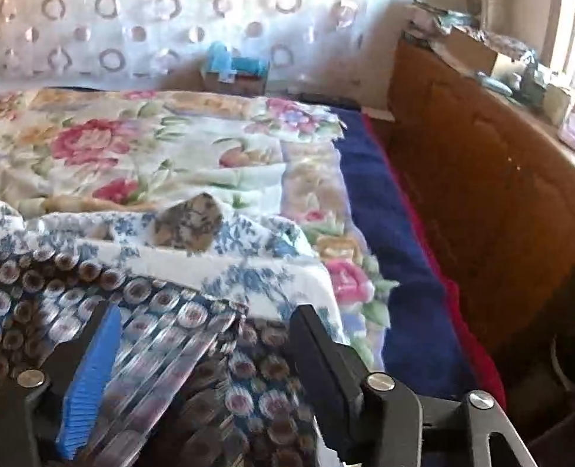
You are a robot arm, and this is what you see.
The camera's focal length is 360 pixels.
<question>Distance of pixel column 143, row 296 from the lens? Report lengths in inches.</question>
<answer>8.6 inches</answer>
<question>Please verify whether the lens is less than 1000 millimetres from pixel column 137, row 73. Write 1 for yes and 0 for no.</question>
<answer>0</answer>
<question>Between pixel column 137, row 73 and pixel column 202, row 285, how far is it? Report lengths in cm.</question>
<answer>184.0 centimetres</answer>
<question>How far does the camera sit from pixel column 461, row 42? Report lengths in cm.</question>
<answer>128.3 centimetres</answer>
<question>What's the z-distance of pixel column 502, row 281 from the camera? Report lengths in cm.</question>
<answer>106.4 centimetres</answer>
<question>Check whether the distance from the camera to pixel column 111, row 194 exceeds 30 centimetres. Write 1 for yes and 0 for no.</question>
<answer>1</answer>
